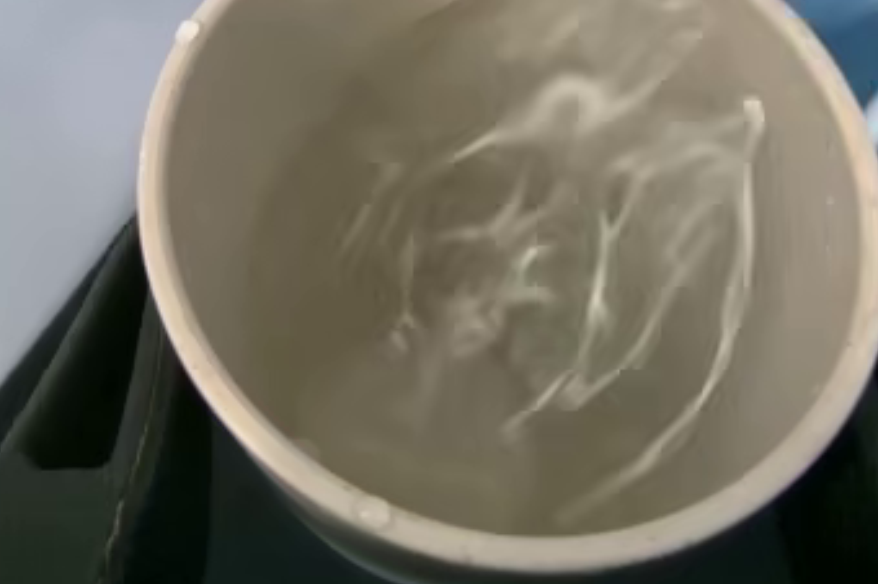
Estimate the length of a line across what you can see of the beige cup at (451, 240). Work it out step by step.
Real span ≈ 7.0 cm
Edge pixels: (157, 304), (874, 150)
Apparent span = √((874 − 157)² + (304 − 150)²) = 733 px
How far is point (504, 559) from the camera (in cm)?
6.1
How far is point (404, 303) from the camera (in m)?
0.141
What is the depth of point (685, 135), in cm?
10.8
